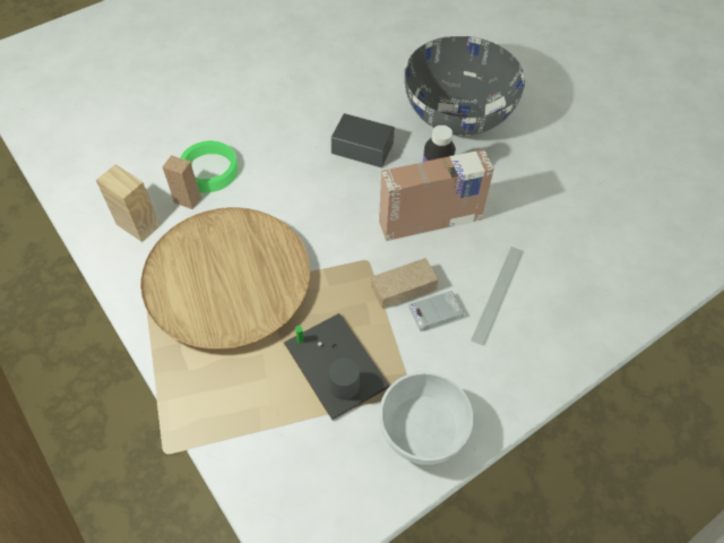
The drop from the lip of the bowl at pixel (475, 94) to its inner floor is 9.0 centimeters.
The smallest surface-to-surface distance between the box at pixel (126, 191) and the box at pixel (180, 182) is 4.7 centimeters.
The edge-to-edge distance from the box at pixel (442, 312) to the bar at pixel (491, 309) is 2.3 centimeters.
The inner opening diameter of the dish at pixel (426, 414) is 11.3 centimeters.
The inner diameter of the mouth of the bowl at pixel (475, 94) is 19.9 centimeters.
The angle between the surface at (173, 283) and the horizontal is 0 degrees.
